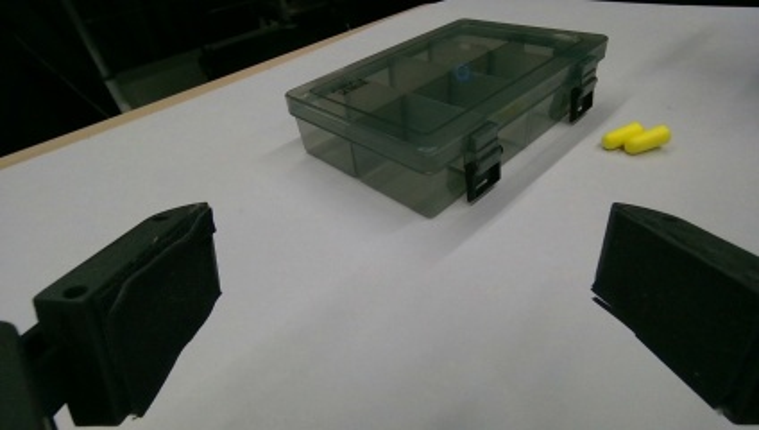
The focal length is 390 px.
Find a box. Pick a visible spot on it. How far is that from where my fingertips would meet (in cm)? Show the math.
Where the fingertips would meet: at (414, 237), depth ≈ 11.2 cm
Box: at (423, 115), depth ≈ 22.4 cm
Forward = object depth - fingertip depth = 22.4 - 11.2 = 11.2 cm
Right of the fingertips ≈ 1.6 cm
Down from the fingertips ≈ -6.4 cm
Total distance = √(forward² + right² + down²) = √(11.2² + 1.6² + (-6.4)²) = 13.0 cm
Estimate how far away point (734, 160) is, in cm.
22.7
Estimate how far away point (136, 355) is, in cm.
6.4
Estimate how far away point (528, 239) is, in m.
0.197
